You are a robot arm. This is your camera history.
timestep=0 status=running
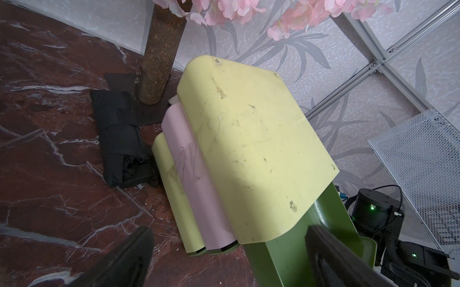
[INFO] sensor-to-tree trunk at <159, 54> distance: 293mm
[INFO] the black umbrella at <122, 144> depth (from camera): 263mm
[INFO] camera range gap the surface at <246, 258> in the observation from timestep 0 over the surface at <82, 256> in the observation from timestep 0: 120mm
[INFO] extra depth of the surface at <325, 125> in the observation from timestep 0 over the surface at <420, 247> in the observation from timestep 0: 543mm
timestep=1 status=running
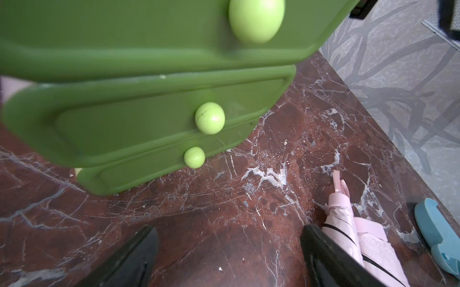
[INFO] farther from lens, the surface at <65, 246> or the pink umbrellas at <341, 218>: the pink umbrellas at <341, 218>
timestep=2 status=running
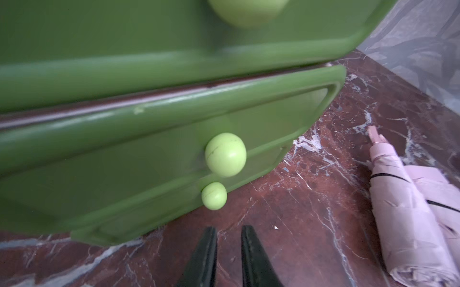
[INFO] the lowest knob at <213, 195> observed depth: 141mm
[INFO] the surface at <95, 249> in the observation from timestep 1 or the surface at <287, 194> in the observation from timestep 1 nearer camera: the surface at <95, 249> in the observation from timestep 1
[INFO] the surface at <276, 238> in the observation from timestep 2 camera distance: 178mm
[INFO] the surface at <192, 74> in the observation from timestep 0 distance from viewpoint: 181mm
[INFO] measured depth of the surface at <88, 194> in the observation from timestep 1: 171mm
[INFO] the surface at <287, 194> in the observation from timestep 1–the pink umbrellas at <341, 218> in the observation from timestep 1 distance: 74mm
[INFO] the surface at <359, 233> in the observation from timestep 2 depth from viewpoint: 195mm
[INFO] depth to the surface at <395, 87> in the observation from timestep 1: 511mm
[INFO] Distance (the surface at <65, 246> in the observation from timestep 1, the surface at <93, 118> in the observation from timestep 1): 141mm
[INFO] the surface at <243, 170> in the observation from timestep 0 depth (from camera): 148mm
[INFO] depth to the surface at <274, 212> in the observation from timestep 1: 236mm
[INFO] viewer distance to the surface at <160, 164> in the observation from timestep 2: 82mm
